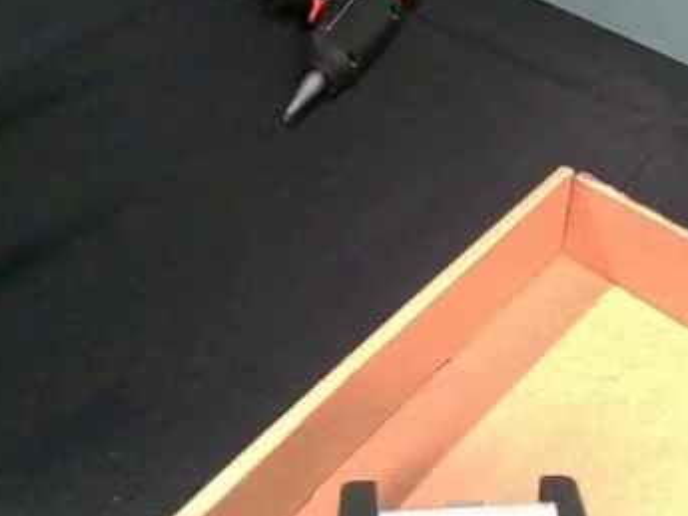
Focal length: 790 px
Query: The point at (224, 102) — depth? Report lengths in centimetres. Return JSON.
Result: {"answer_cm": 36.7}
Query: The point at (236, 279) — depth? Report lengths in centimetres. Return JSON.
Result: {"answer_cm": 29.7}
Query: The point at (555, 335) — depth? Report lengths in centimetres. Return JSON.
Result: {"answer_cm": 26.8}
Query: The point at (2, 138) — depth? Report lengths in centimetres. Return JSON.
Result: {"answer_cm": 36.0}
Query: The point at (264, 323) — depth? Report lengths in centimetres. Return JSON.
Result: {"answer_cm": 28.3}
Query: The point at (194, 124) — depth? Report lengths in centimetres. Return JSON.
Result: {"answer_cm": 35.8}
